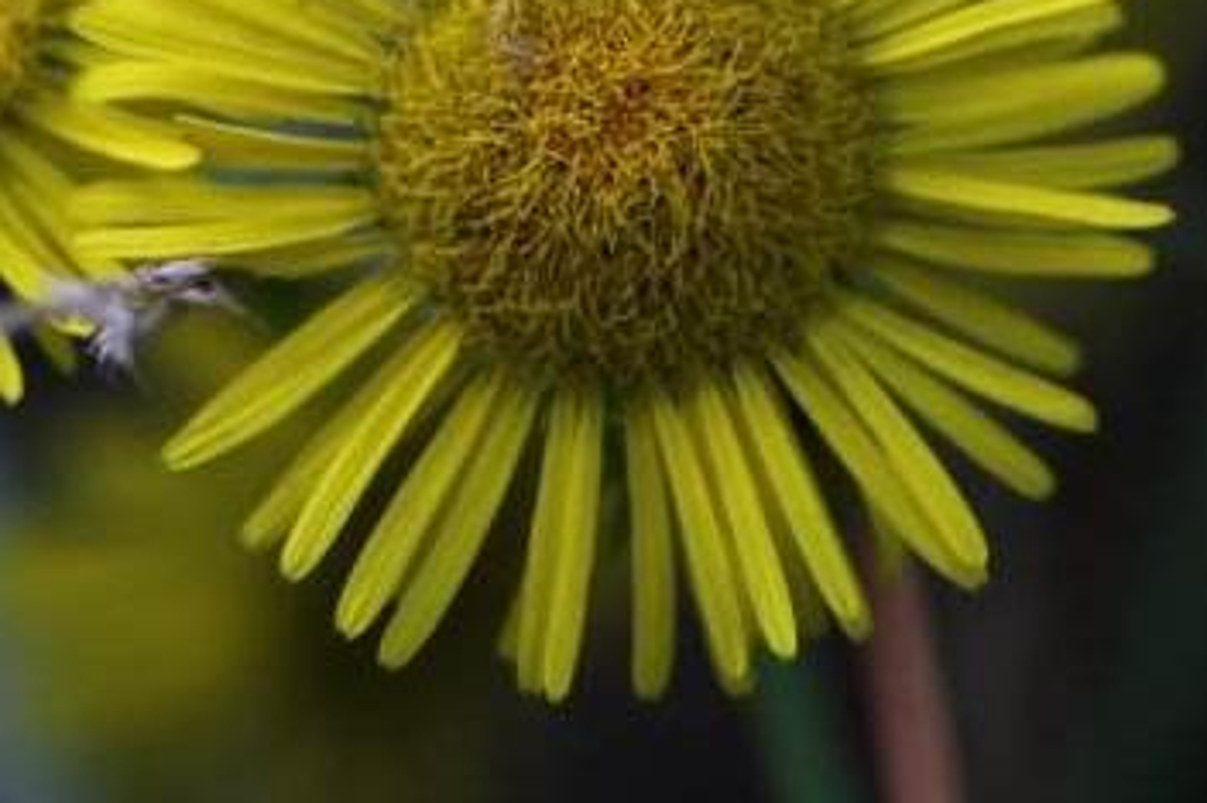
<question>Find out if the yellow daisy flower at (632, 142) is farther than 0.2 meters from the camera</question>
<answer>No.</answer>
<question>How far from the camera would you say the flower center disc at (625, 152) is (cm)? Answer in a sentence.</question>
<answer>The camera is separated from the flower center disc at (625, 152) by 12.1 centimeters.</answer>
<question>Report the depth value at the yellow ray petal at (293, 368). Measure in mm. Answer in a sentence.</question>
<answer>The distance from the camera to the yellow ray petal at (293, 368) is 121 millimeters.</answer>
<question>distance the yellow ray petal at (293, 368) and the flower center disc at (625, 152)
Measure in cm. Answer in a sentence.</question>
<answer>The yellow ray petal at (293, 368) and the flower center disc at (625, 152) are 1.0 centimeters apart.</answer>
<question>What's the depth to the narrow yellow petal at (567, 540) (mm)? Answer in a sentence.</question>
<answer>The camera sees the narrow yellow petal at (567, 540) at a depth of 119 millimeters.</answer>
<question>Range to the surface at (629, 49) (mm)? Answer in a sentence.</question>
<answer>The surface at (629, 49) lies at roughly 122 millimeters from the camera.</answer>
